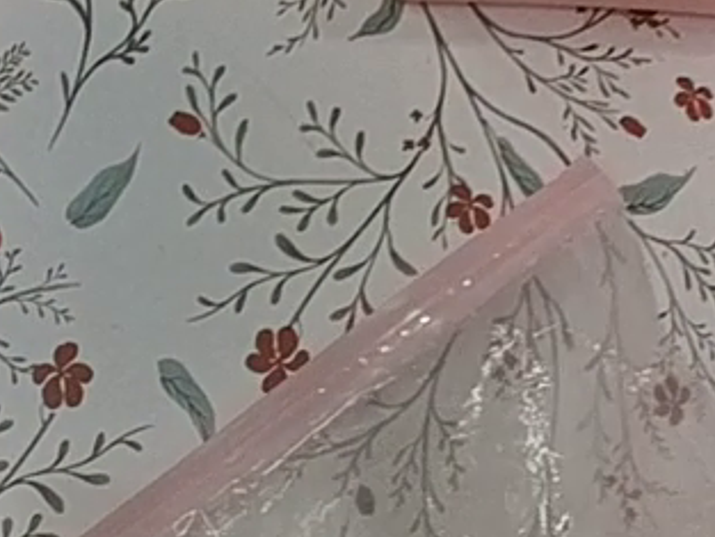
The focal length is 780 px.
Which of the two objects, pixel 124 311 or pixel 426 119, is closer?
pixel 124 311

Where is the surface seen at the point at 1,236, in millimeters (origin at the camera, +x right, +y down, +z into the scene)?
(-109, -9, 221)

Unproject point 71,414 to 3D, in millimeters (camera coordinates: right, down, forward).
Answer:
(-82, 43, 212)

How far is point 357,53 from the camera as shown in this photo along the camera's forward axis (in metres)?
0.24

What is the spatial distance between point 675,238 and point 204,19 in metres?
0.17

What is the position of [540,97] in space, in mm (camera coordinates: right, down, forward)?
(61, -56, 248)

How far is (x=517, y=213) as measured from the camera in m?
0.23

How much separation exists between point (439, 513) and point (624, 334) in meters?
0.08

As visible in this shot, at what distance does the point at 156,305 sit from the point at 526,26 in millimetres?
153

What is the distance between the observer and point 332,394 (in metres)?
0.22

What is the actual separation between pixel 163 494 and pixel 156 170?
97 millimetres

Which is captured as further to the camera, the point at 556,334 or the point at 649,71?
the point at 649,71

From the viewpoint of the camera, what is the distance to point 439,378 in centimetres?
22.4

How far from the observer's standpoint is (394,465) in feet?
0.71

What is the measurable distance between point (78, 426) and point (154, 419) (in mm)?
22

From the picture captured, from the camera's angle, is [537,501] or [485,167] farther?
[485,167]

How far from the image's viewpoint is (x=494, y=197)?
0.24 metres

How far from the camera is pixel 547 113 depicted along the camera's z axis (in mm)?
247

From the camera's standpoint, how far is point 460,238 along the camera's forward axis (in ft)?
0.77

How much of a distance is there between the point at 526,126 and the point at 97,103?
13.8 cm

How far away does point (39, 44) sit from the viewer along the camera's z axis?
236 mm
